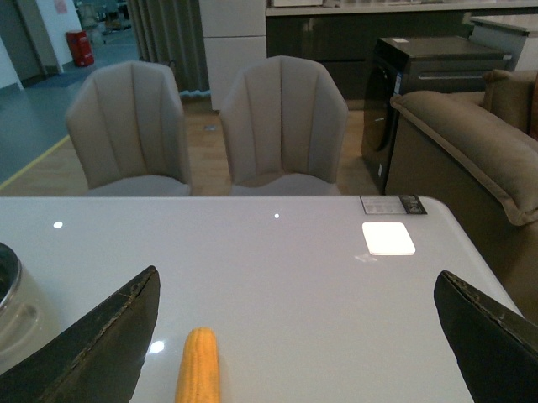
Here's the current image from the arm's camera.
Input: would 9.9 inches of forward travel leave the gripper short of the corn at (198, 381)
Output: no
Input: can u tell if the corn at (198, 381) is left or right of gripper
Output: left
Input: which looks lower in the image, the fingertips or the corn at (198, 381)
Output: the corn at (198, 381)
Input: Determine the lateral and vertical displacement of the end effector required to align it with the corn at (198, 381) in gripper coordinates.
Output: 3.4 inches to the left, 11.3 inches down
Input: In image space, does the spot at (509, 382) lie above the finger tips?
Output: no
